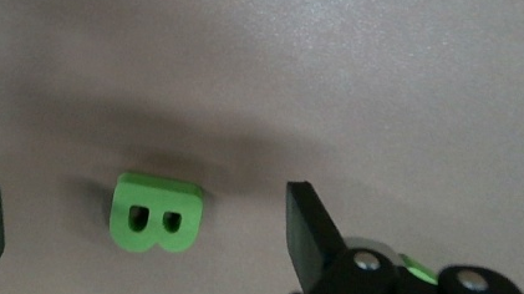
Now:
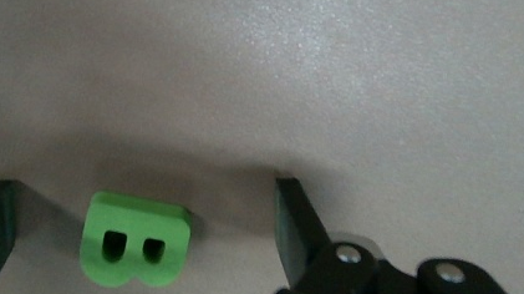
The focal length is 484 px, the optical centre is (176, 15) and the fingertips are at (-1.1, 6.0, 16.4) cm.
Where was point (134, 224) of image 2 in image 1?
[155, 200]
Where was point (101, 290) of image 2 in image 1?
[128, 255]
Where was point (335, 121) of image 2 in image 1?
[327, 109]
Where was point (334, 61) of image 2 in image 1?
[325, 57]
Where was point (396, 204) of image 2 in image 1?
[382, 180]
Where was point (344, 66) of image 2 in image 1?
[334, 61]
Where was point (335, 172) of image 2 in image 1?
[328, 153]
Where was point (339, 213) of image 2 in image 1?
[333, 190]
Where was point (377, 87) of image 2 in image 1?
[364, 79]
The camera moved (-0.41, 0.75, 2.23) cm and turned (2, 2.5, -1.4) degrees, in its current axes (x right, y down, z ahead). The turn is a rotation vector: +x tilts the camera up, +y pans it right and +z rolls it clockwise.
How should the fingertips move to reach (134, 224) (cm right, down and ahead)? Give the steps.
Match in image 1: (155, 200)
Lens distortion: small
Corrected for the turn = (155, 200) rotated by (-2, -2.5, 1.4) degrees = (129, 219)
Shift in x = 129 − 134 = -5 px, too small to triangulate
Estimated depth ≈ 14.0 cm
Right of the camera = (x − centre x) × depth ÷ focal length = (134 − 176) × 14.0 ÷ 484 = -1.2 cm
Down from the camera = (y − centre y) × depth ÷ focal length = (224 − 15) × 14.0 ÷ 484 = 6.0 cm
From the fingertips = (right, down, depth) − fingertips = (-1.2, 6.0, 14.0) − (-1.1, 6.0, 16.4) = (-0.1, 0.0, -2.4) cm
Would closing now pinch that exact spot? yes
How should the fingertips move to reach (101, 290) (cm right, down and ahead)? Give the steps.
Match in image 1: (128, 255)
Lens distortion: small
Corrected for the turn = (128, 255) rotated by (-2, -2.5, 1.4) degrees = (99, 276)
Shift in y = 276 − 290 = -14 px
Pixels from centre = 276 − 15 = 261 px
Depth = (focal length × move down − pixels from centre × move ahead) ÷ shift = (484 × 0.75 − 261 × 2.23) ÷ (-14) = (363 − 582.03) ÷ (-14) = -219.03 ÷ (-14) = 15.6 cm
Right of the camera ≈ -2.5 cm
Down from the camera ≈ 9.0 cm
From the fingertips = (right, down, depth) − fingertips = (-2.5, 9.0, 15.6) − (-1.1, 6.0, 16.4) = (-1.4, 3.0, -0.8) cm
Would closing now pinch that exact spot? no
